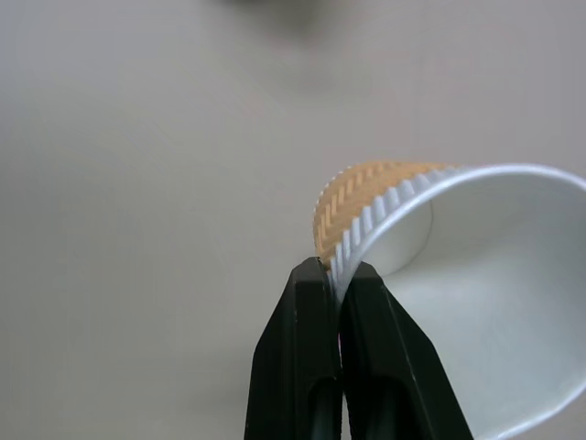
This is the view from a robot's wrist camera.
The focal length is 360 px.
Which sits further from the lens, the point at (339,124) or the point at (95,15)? point at (339,124)
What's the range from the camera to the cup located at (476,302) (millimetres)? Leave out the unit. 116
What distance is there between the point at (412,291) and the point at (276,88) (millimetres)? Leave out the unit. 191
